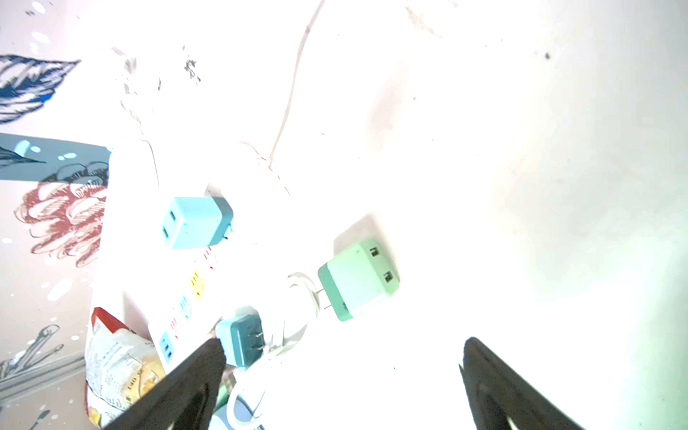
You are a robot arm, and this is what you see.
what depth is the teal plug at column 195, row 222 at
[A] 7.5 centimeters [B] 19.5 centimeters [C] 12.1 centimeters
[B]
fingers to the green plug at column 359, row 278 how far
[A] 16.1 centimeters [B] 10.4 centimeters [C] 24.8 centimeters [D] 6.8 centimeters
[D]
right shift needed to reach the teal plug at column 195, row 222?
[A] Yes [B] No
[B]
